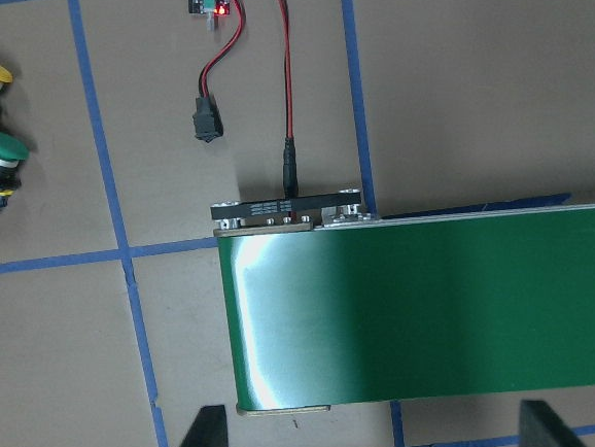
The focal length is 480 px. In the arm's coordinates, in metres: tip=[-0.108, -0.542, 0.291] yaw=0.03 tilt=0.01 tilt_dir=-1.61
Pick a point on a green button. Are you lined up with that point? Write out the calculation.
Green button: at (12, 149)
Where the gripper would land: (350, 278)
Gap right in the image: about -0.292 m
Gap up in the image: about 0.113 m
Image right, in the arm's axes = (cos(yaw), sin(yaw)) = (cos(0.03), sin(0.03)) = (1.000, 0.030)
Image up, in the arm's axes = (-sin(yaw), cos(yaw)) = (-0.030, 1.000)
Move = gap right * image right + gap up * image up = -0.292 * (1.000, 0.030) + 0.113 * (-0.030, 1.000) = (-0.295, 0.104) m
Goal = tip + move = (-0.108, -0.542) + (-0.295, 0.104) = (-0.403, -0.438) m
Distance to move = sqrt((-0.295)^2 + 0.104^2) = 0.313 m
Lined up (within 0.02 m)? 0.313 >= 0.02, so no
